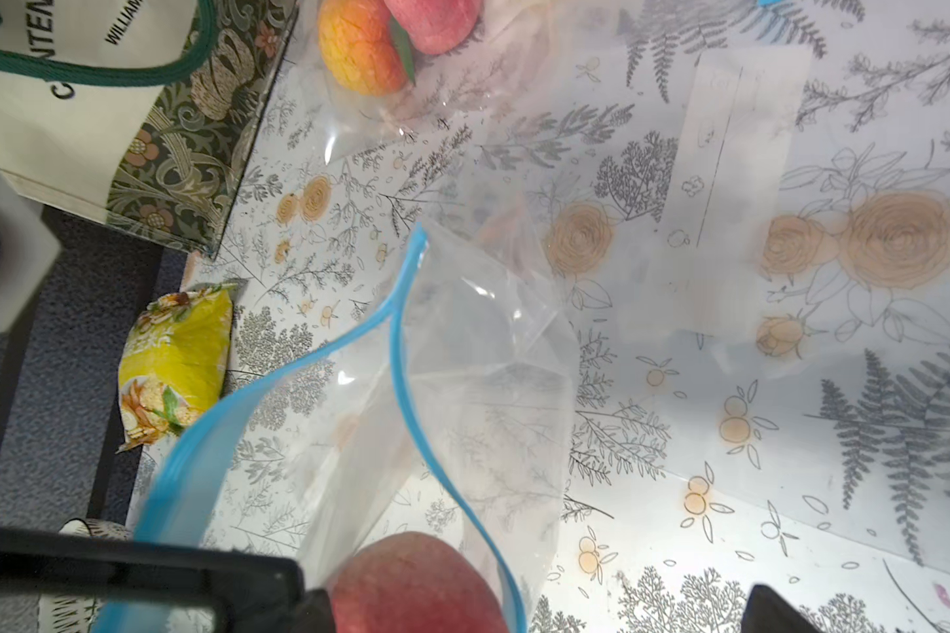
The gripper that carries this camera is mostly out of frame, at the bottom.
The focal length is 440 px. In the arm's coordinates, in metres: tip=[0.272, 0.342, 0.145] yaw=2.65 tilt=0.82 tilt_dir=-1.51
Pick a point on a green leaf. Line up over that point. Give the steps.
Green leaf: pixel (402, 42)
Spot straight below the gripper: (671, 532)
Gap right in the picture ~ -0.157 m
Gap up in the picture ~ 0.294 m
Picture right, in the arm's axes = (cos(yaw), sin(yaw)) = (cos(2.65), sin(2.65)) = (-0.882, 0.472)
Picture up, in the arm's axes = (-sin(yaw), cos(yaw)) = (-0.472, -0.882)
Move = gap right * picture right + gap up * picture up = -0.157 * (-0.882, 0.472) + 0.294 * (-0.472, -0.882) = (0.000, -0.333) m
Goal = tip + move = (0.272, 0.342) + (0.000, -0.333) = (0.272, 0.009) m
Distance to move = sqrt(0.000**2 + (-0.333)**2) = 0.333 m
Lined up before the move (within 0.02 m)? 0.333 >= 0.02, so no
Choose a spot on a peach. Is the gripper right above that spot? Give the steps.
Peach: pixel (353, 21)
Spot straight below the gripper: (671, 532)
Gap right in the picture ~ -0.181 m
Gap up in the picture ~ 0.301 m
Picture right, in the arm's axes = (cos(yaw), sin(yaw)) = (cos(2.65), sin(2.65)) = (-0.882, 0.472)
Picture up, in the arm's axes = (-sin(yaw), cos(yaw)) = (-0.472, -0.882)
Move = gap right * picture right + gap up * picture up = -0.181 * (-0.882, 0.472) + 0.301 * (-0.472, -0.882) = (0.018, -0.351) m
Goal = tip + move = (0.272, 0.342) + (0.018, -0.351) = (0.290, -0.009) m
Distance to move = sqrt(0.018**2 + (-0.351)**2) = 0.351 m
Lined up (within 0.02 m)? 0.351 >= 0.02, so no
